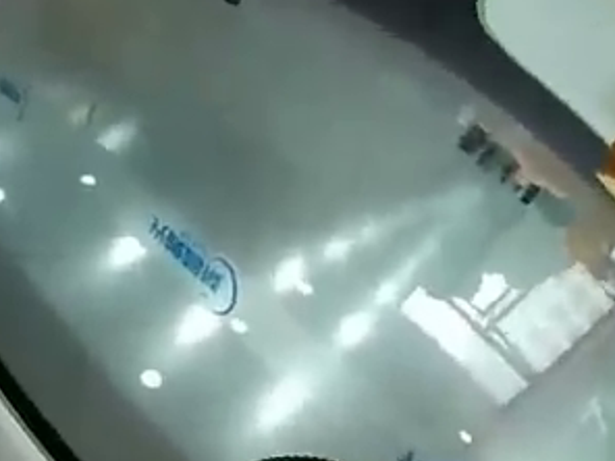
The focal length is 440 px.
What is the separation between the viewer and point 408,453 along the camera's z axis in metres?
0.696

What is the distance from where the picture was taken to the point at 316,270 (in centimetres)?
72.6

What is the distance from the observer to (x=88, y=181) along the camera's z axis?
3.008ft

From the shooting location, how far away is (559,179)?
1.833 ft

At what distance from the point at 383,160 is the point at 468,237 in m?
0.170

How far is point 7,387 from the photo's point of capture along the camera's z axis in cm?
128.2

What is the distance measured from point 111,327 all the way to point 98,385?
205mm

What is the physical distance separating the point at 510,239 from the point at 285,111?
0.400 m

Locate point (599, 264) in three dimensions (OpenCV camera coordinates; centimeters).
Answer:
(42.6, 2.3, 54.4)

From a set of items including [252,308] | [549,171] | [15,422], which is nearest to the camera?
[549,171]

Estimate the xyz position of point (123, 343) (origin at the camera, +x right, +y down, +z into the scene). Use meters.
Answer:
(-0.434, 0.251, 0.945)

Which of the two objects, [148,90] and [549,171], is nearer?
[549,171]

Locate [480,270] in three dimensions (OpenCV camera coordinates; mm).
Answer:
(258, 51, 620)

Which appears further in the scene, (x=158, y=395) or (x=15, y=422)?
(x=15, y=422)

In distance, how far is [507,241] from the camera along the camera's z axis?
599mm

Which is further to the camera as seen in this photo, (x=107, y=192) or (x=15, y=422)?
(x=15, y=422)

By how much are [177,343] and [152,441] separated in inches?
12.84

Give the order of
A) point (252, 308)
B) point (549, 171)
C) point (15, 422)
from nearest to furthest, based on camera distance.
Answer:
1. point (549, 171)
2. point (252, 308)
3. point (15, 422)

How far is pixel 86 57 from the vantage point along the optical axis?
879mm

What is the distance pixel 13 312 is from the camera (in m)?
1.153

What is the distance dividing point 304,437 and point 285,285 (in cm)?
30.5

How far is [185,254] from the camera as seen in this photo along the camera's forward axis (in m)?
0.829

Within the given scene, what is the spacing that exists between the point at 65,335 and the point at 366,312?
2.746ft
